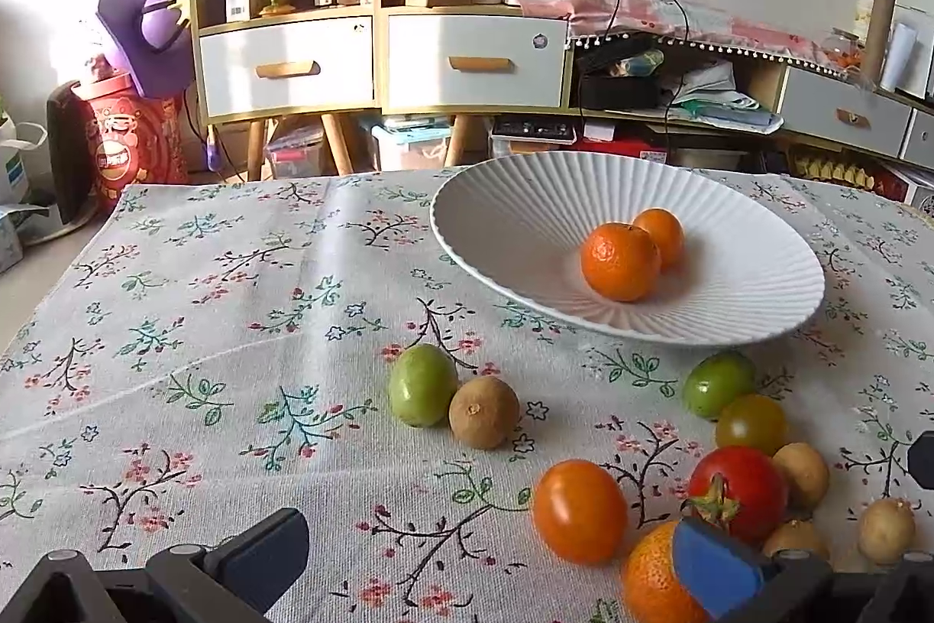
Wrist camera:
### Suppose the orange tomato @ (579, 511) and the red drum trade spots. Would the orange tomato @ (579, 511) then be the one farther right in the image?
No.

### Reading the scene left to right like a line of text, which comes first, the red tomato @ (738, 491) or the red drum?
The red drum.

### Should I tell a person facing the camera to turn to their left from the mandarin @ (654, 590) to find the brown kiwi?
No.

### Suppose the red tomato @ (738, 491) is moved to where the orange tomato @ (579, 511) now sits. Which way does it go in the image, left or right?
Left.

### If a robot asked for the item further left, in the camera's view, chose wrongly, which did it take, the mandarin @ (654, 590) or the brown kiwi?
The mandarin.

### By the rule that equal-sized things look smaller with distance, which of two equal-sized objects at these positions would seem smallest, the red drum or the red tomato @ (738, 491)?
The red drum.

